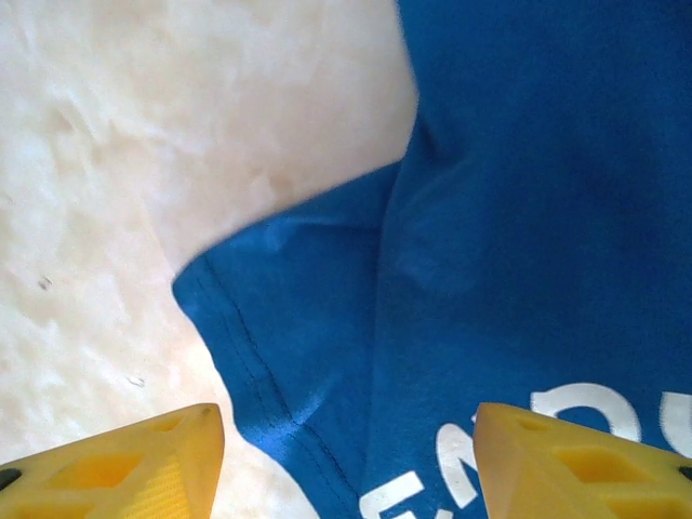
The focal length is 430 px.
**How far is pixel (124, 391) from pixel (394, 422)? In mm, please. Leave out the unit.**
114

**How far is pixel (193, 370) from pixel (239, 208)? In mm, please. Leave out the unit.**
68

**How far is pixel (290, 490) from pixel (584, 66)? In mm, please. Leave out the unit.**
178

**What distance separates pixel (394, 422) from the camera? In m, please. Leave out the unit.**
0.144

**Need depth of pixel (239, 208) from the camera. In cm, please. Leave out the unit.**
16.1

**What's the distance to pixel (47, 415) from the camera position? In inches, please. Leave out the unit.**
7.2

